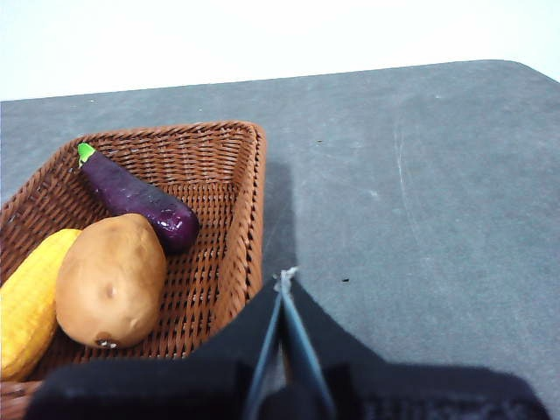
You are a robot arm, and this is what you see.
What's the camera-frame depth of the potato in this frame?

21.9cm or so.

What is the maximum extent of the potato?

Around 8.2cm, longest side.

